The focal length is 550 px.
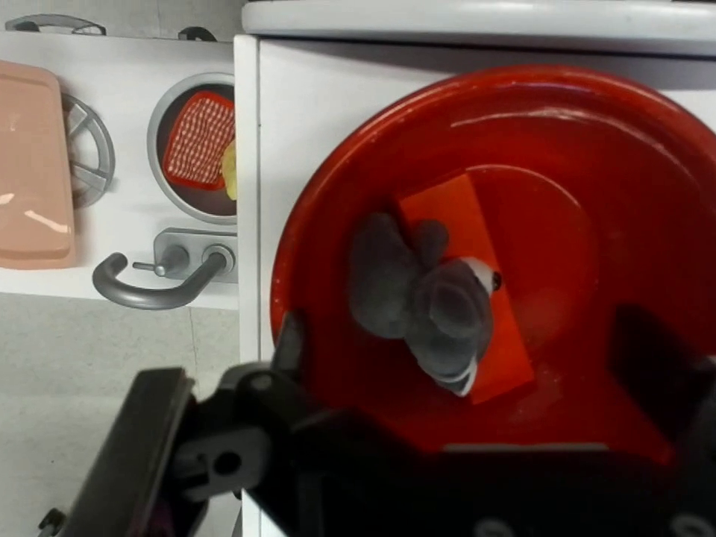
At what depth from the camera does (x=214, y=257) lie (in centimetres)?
60.7

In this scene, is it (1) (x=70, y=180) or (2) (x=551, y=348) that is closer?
(2) (x=551, y=348)

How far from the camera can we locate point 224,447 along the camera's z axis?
11.3 centimetres

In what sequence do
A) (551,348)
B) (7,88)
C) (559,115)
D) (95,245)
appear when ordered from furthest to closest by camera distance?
(95,245) → (7,88) → (551,348) → (559,115)

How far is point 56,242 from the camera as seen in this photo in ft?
2.065

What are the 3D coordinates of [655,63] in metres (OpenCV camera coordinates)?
(0.110, -0.076, 0.200)

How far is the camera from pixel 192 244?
0.626 meters

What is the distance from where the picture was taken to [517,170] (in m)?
0.212

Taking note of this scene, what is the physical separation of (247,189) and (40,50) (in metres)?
0.506

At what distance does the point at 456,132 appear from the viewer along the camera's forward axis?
0.190 meters

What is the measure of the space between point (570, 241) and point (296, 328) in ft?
0.431

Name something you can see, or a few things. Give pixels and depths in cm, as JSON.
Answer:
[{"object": "grey doll", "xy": [421, 299], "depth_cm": 18.3}, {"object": "red bowl", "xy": [634, 223], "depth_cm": 19.9}]

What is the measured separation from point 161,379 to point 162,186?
54.7 centimetres

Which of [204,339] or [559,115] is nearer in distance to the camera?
[559,115]

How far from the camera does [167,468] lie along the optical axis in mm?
94

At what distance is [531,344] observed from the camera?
0.763 feet

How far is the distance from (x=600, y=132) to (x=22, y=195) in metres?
0.631

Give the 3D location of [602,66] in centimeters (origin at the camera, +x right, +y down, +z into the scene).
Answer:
(9.1, -7.5, 20.2)
